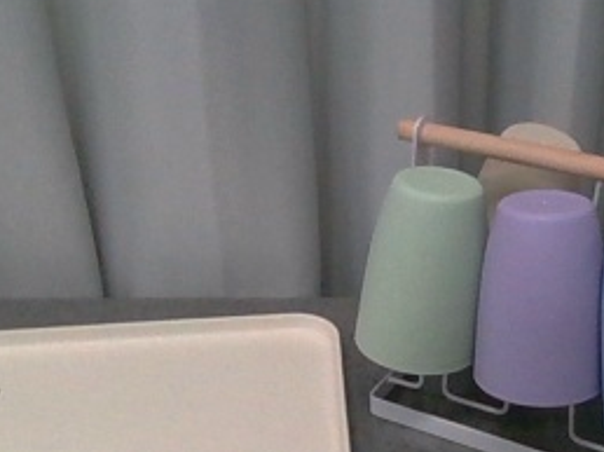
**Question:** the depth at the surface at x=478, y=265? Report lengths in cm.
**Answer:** Roughly 52.3 centimeters from the viewpoint.

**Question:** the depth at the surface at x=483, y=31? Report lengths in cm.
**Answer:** Roughly 69.5 centimeters from the viewpoint.

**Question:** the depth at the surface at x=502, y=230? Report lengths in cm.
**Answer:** Roughly 50.0 centimeters from the viewpoint.

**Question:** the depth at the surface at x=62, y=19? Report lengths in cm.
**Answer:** Roughly 68.4 centimeters from the viewpoint.

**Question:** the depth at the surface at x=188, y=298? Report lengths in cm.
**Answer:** Roughly 75.7 centimeters from the viewpoint.

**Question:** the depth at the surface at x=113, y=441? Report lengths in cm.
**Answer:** Roughly 59.4 centimeters from the viewpoint.

